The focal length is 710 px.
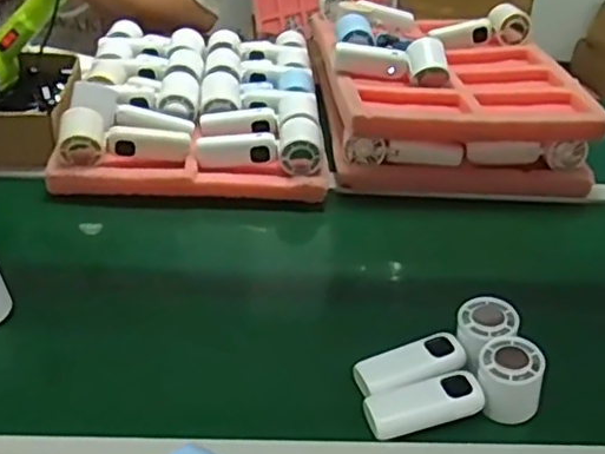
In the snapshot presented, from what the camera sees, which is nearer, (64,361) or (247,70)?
(64,361)

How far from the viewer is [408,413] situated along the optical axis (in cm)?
57.1

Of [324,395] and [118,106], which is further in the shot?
[118,106]

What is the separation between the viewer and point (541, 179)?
0.901 m

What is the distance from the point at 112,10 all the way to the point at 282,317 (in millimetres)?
787

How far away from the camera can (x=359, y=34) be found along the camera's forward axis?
960mm

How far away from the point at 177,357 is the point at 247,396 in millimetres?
77

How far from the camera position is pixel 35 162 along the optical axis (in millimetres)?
879

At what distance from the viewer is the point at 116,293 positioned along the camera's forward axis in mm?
680

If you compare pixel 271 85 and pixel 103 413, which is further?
pixel 271 85

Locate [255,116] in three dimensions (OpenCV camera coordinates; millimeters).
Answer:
(-60, -142, 920)

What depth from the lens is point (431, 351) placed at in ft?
2.044

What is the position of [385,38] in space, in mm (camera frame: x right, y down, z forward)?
(116, -265, 1011)

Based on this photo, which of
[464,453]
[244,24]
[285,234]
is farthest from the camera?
[244,24]

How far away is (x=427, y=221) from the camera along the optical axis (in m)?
0.900

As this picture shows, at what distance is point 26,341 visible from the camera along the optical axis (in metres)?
0.659

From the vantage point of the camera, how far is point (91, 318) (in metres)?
0.674

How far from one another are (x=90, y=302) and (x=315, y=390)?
0.231 m

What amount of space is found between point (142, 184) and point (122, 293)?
0.622ft

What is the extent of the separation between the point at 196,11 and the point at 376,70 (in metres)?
0.435

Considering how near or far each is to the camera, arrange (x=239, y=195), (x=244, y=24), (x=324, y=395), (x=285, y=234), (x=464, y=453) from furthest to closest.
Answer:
(x=244, y=24) → (x=285, y=234) → (x=239, y=195) → (x=324, y=395) → (x=464, y=453)

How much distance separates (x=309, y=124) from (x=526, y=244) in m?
0.316

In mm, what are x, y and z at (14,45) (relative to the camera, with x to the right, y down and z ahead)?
(-365, -230, 921)
